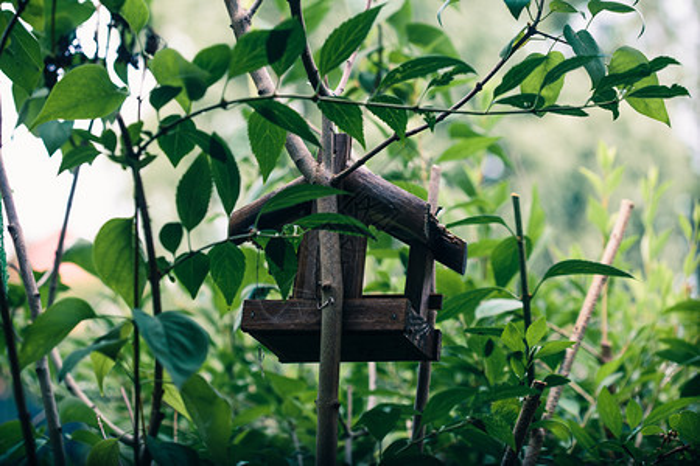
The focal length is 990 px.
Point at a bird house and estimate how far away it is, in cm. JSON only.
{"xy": [360, 309], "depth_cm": 109.9}
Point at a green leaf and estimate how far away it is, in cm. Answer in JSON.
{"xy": [422, 69], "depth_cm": 97.4}
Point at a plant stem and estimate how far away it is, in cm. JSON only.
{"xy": [523, 283], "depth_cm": 117.0}
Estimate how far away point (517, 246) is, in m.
1.276
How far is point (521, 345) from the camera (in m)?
1.114
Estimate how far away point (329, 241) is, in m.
1.093
